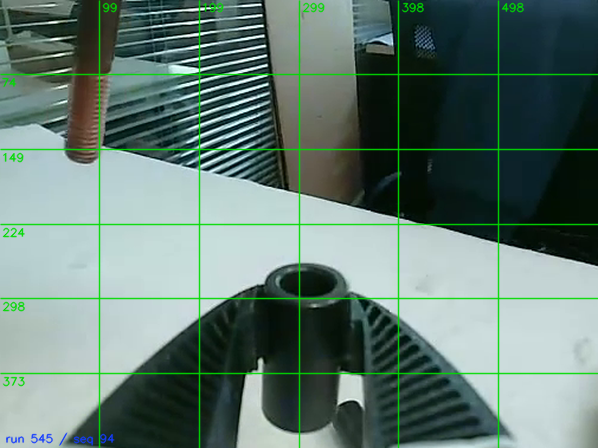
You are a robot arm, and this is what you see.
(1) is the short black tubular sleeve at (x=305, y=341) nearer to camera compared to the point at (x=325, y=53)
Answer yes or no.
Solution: yes
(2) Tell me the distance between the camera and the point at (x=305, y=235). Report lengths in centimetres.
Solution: 43.8cm
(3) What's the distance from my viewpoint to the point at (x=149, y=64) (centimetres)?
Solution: 110.9cm
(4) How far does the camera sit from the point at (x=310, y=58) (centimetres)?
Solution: 145.4cm
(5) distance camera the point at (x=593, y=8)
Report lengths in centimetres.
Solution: 43.3cm
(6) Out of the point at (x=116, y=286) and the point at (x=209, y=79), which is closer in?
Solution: the point at (x=116, y=286)
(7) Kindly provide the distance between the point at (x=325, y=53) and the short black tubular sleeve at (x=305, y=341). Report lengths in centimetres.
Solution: 147.3cm
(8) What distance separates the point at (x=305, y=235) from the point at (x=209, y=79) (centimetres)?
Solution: 91.3cm
